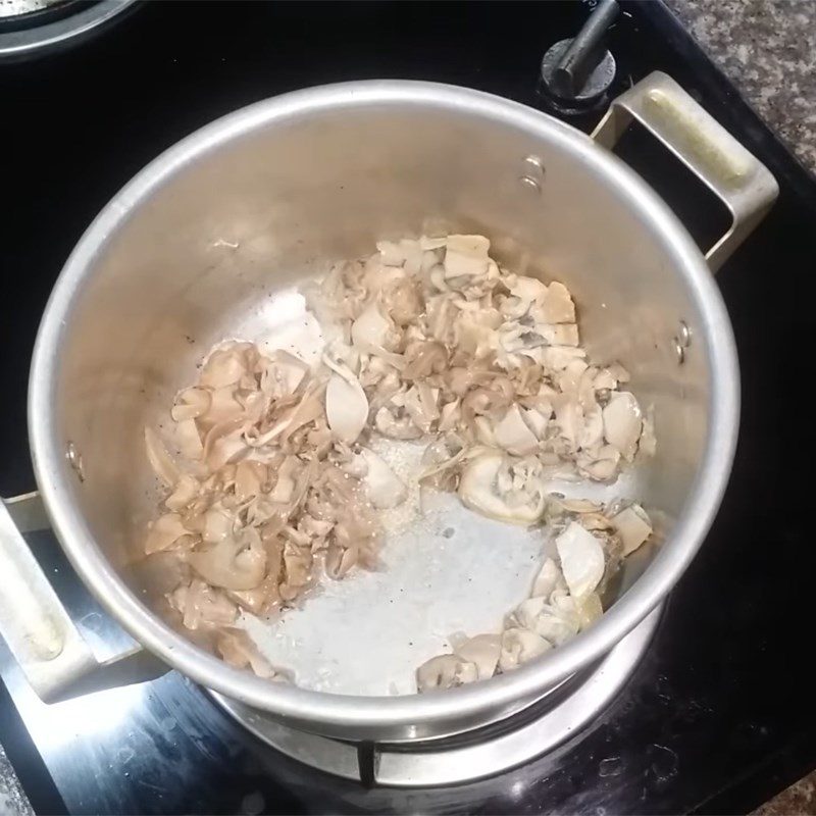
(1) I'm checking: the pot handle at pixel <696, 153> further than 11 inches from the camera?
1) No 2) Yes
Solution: 2)
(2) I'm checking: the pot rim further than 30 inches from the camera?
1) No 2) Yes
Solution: 1)
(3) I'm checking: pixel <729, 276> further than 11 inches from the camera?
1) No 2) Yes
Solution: 2)
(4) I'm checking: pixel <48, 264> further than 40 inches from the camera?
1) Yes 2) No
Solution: 2)
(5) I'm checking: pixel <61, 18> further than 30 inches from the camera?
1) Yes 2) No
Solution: 2)
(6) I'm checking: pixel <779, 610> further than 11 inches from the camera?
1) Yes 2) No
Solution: 1)
